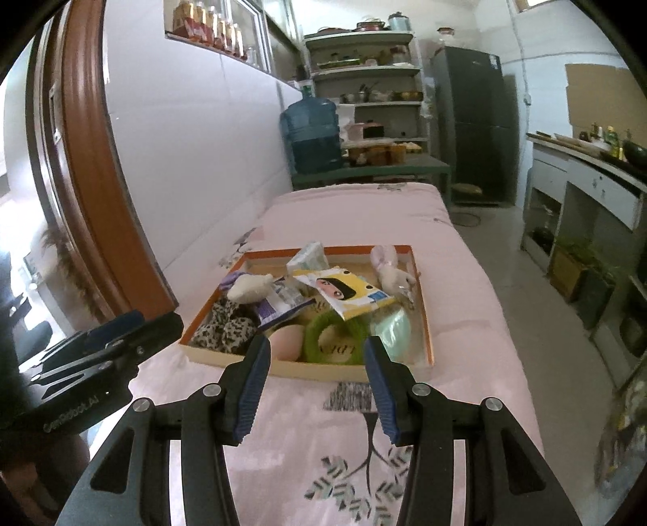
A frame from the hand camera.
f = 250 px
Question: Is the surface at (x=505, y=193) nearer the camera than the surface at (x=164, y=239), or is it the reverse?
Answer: The surface at (x=164, y=239)

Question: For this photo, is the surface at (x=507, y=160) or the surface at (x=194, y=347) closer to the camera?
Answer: The surface at (x=194, y=347)

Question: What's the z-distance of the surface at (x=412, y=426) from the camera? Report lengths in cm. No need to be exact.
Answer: 6cm

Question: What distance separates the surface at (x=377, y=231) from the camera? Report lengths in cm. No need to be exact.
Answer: 52cm

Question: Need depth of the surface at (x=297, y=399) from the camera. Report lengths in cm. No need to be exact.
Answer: 23cm

